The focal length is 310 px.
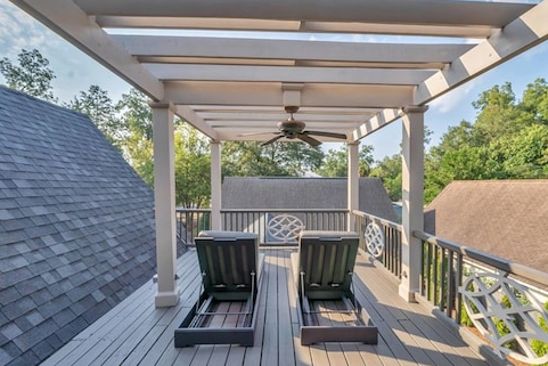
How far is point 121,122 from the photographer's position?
24.7m

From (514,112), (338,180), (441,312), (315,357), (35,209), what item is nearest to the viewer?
(315,357)

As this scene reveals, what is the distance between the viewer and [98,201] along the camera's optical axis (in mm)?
5446

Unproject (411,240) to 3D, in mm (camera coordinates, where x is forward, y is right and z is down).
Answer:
(4032, 1866, 769)

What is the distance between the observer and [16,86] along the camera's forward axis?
67.4ft

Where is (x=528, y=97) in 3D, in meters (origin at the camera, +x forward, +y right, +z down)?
(22.28, 19.14, -6.41)

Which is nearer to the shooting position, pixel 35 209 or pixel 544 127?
pixel 35 209

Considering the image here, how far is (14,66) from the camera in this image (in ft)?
66.4

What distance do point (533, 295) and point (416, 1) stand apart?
7.69ft

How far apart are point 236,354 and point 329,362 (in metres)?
0.84

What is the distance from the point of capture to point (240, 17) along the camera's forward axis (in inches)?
92.3

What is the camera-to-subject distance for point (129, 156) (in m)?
23.1

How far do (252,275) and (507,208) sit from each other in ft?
37.5

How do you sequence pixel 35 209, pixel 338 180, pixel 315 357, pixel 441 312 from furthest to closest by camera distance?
pixel 338 180 > pixel 35 209 > pixel 441 312 > pixel 315 357

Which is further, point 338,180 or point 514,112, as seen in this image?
point 514,112

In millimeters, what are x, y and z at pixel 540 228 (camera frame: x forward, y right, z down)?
(9154, 8339, 1426)

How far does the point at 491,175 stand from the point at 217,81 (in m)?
21.2

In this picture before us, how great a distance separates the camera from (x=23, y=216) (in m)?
3.74

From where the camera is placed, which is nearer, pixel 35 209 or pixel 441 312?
pixel 441 312

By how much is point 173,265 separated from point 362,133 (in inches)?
170

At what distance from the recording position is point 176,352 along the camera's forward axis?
111 inches

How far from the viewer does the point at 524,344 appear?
2236 mm

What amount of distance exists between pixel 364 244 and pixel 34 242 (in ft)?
19.1
